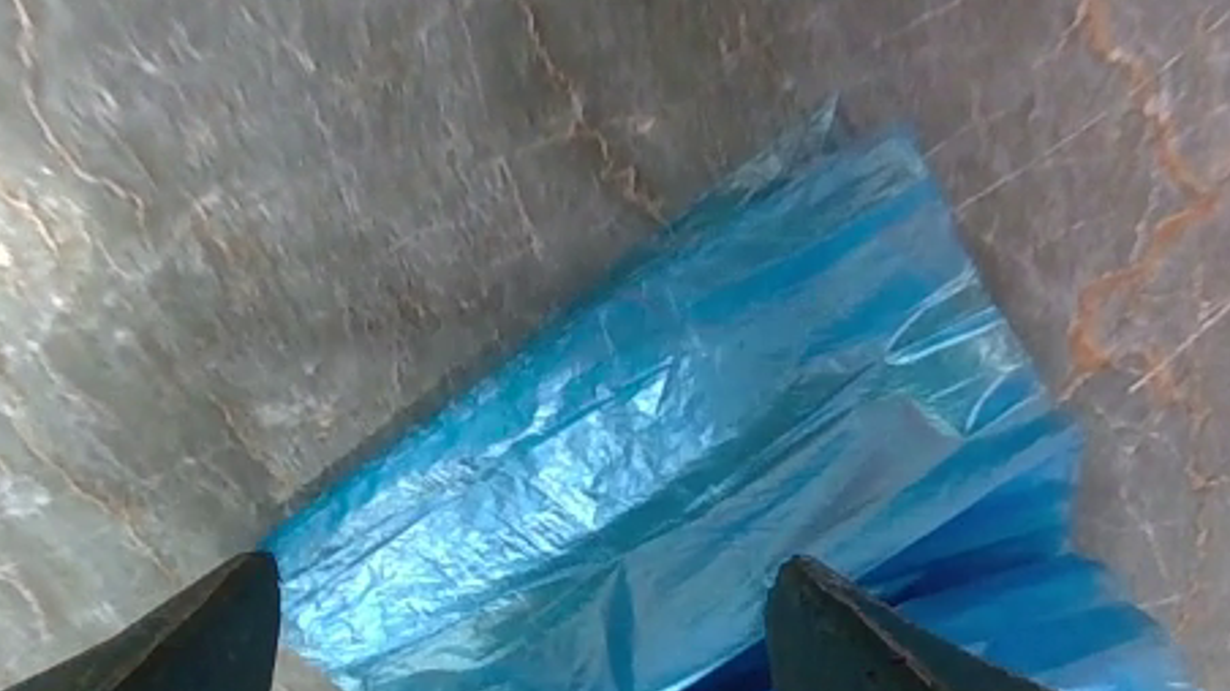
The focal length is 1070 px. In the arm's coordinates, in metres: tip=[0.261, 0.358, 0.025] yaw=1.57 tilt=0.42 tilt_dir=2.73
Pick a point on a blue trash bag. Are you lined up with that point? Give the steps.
Blue trash bag: at (529, 591)
Going straight down, the gripper lands at: (509, 549)
Offset right in the image ≈ 0.003 m
Offset up in the image ≈ -0.007 m
Image right, in the arm's axes = (cos(yaw), sin(yaw)) = (cos(1.57), sin(1.57)) = (0.001, 1.000)
Image up, in the arm's axes = (-sin(yaw), cos(yaw)) = (-1.000, 0.001)
Move = offset right × image right + offset up × image up = 0.003 × (0.001, 1.000) + (-0.007) × (-1.000, 0.001) = (0.007, 0.003) m
Goal = tip + move = (0.261, 0.358) + (0.007, 0.003) = (0.268, 0.361) m
Distance to move = √(0.007² + 0.003²) = 0.008 m
Lined up (within 0.02 m)? 0.008 < 0.02, so yes
